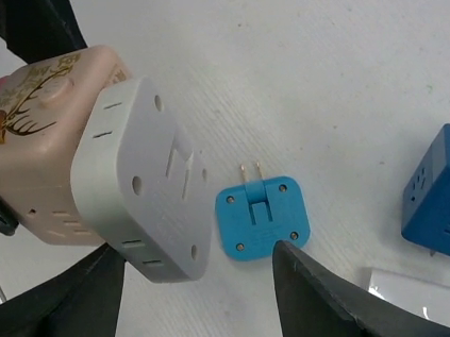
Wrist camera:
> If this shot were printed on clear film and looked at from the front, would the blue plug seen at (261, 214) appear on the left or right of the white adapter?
right
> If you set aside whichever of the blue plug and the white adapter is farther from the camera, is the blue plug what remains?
no
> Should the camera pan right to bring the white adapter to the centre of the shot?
no
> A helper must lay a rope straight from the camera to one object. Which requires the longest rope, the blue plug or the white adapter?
the blue plug
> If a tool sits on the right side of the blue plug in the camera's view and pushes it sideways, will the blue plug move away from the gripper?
no
